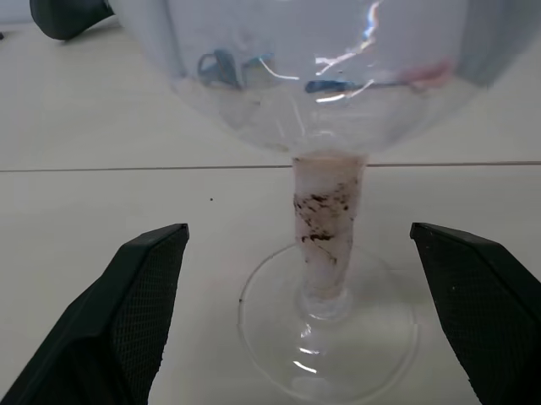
The real-world distance between the stem at (328, 227) and the spot at (379, 374) is approximately 0.066 m.
Between the stem at (328, 227) and the spot at (274, 363), the lens is nearest to the stem at (328, 227).
Between the spot at (504, 277) and the spot at (229, 288), the one that lies farther from the camera is the spot at (229, 288).
In this image, the depth of the spot at (450, 313) is roughly 0.082 m.
The spot at (319, 346) is at a depth of 0.132 m.
